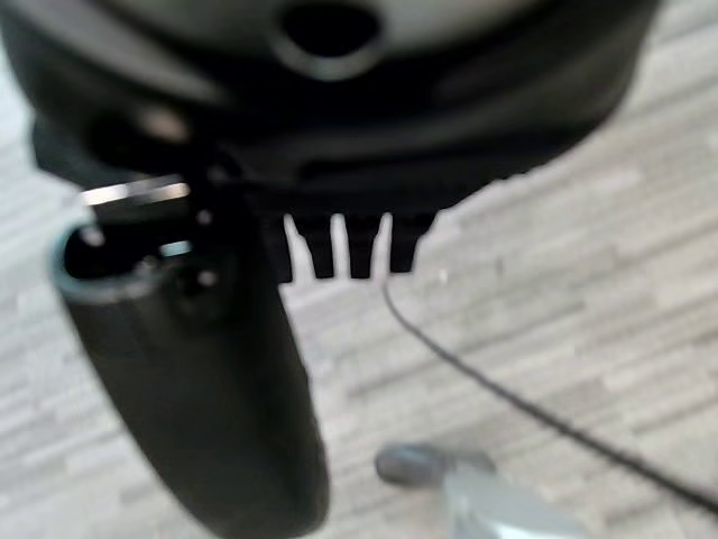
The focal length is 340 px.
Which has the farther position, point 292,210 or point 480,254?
point 480,254

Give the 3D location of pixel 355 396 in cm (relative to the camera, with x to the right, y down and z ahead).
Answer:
(-0.5, 20.6, 60.2)

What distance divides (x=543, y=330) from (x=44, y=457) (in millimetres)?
1017

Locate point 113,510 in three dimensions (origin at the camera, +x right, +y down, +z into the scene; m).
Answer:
(-0.464, 0.435, 0.637)

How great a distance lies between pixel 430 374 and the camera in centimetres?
58.9

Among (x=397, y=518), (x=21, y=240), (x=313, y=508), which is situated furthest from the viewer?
(x=21, y=240)

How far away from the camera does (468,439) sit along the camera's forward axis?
562 mm

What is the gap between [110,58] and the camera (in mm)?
41

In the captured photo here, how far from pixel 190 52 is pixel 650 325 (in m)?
0.736

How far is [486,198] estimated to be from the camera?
2.081 feet

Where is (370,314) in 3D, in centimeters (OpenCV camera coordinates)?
(2.4, 6.2, 62.5)

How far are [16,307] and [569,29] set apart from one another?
1122 mm

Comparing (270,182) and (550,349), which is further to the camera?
(550,349)

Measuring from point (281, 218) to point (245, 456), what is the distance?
0.282ft

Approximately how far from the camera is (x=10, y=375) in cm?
75.0

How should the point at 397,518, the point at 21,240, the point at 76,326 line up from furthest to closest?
1. the point at 21,240
2. the point at 397,518
3. the point at 76,326

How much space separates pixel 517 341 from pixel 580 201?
28.1 centimetres

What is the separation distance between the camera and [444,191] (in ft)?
0.217

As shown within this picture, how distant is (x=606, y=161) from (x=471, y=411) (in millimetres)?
514

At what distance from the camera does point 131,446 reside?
2.150 feet

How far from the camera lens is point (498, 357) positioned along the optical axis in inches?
22.85

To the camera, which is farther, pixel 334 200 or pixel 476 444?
pixel 476 444

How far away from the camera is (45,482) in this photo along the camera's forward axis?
0.681 metres
